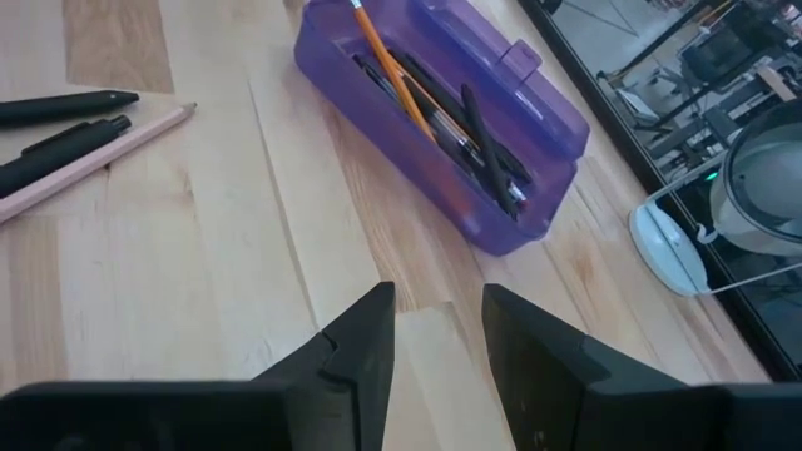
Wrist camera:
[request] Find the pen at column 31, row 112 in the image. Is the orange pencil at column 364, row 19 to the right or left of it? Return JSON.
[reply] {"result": "right"}
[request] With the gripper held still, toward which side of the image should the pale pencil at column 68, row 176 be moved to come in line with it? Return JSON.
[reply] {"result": "right"}
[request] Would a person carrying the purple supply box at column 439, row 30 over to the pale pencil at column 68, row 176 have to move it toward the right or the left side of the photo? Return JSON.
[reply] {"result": "left"}
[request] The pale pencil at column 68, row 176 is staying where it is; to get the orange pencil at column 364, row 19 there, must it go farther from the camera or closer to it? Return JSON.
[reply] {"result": "closer"}
